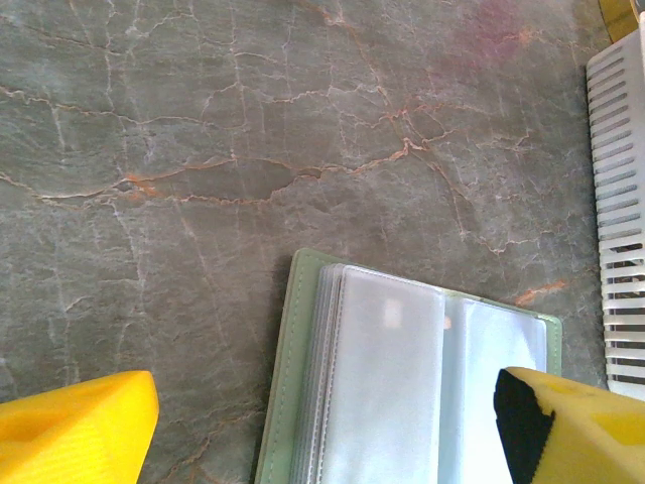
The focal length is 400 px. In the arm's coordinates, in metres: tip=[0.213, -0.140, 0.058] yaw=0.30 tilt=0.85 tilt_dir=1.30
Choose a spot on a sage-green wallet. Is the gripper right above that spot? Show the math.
Sage-green wallet: pixel (278, 439)
Where the gripper would land: (248, 373)
Error right in the image ≈ 0.008 m
Error up in the image ≈ -0.020 m
Image right, in the arm's axes = (cos(yaw), sin(yaw)) = (cos(0.30), sin(0.30)) = (0.955, 0.296)
Image up, in the arm's axes = (-sin(yaw), cos(yaw)) = (-0.296, 0.955)
Move = error right · image right + error up · image up = 0.008 · (0.955, 0.296) + (-0.020) · (-0.296, 0.955) = (0.014, -0.017) m
Goal = tip + move = (0.213, -0.140) + (0.014, -0.017) = (0.227, -0.157) m
Length of the move = √(0.014² + (-0.017)²) = 0.022 m
Lined up (within 0.02 m)? 0.022 ≥ 0.02, so no
